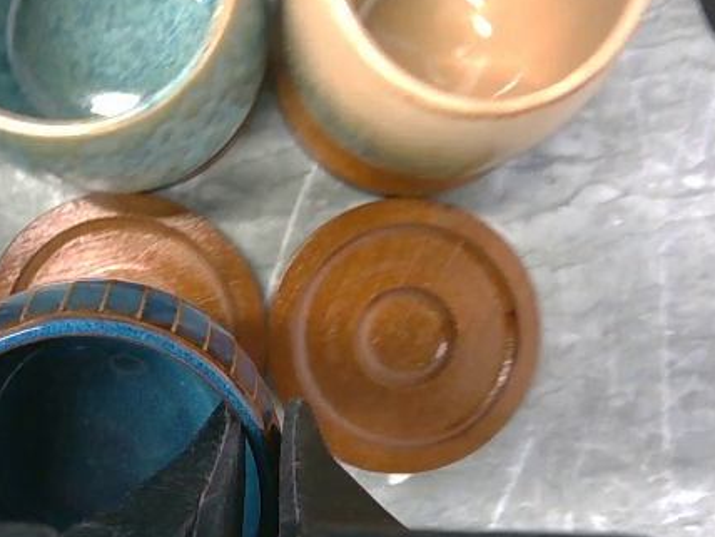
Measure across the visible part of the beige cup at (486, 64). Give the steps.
Real size ≈ 9.2 cm
Edges: (281, 64), (608, 64)
Apparent size = 608 − 281 = 327 px
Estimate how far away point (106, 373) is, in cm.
15.6
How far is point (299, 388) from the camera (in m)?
0.26
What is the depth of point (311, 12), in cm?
17.1
